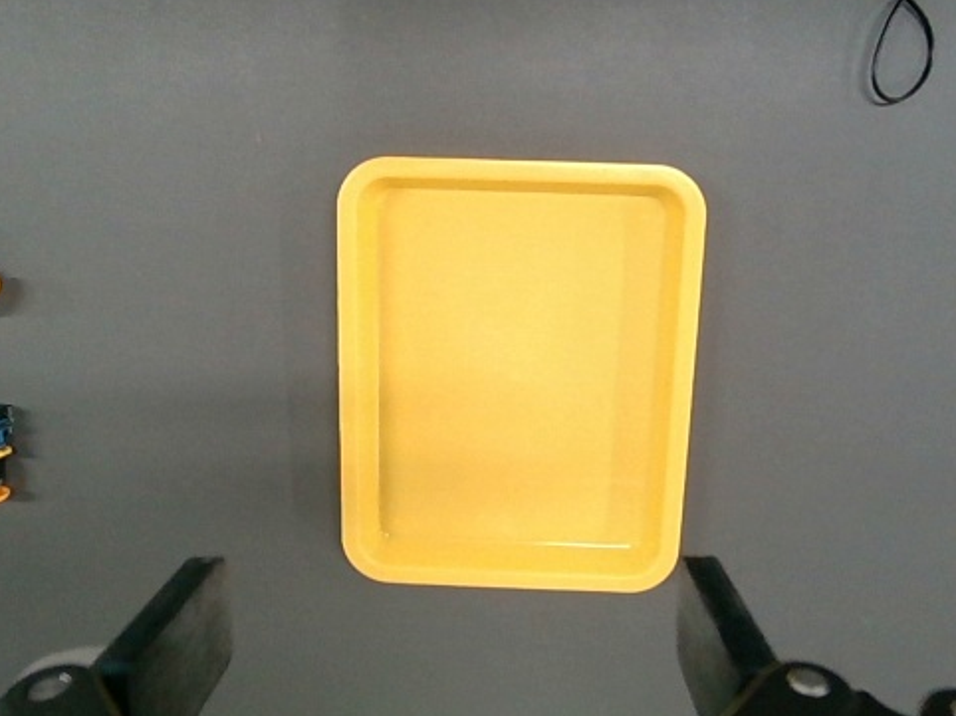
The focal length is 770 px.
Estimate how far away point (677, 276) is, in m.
0.565
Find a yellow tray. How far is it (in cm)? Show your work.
Position in the image: (520, 296)
Edges: (510, 585), (523, 163)
Apparent size = √((523 - 510)² + (585 - 163)²) = 422 px
True size ≈ 33.1 cm
Distance from the camera = focal length × true size / apparent size = 770 × 33.1 / 422 = 60.4 cm
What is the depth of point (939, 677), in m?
0.641
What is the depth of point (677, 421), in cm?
58.1
